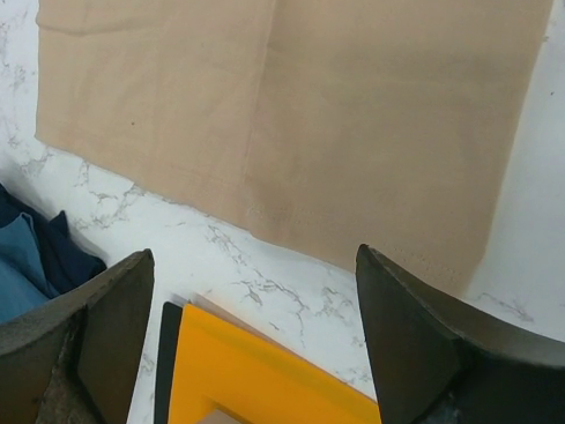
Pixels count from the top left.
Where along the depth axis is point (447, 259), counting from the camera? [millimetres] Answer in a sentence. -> The distance from the camera to point (447, 259) is 210mm.
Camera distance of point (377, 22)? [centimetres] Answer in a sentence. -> Point (377, 22) lies at roughly 20.8cm from the camera.
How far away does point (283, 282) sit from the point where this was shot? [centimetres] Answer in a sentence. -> Seen from the camera, point (283, 282) lies at a depth of 26.7cm.
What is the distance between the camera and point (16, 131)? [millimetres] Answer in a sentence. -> Point (16, 131) has a depth from the camera of 417mm.
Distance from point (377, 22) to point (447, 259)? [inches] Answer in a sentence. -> The estimated distance from point (377, 22) to point (447, 259) is 4.5in.
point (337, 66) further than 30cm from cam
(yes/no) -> No.
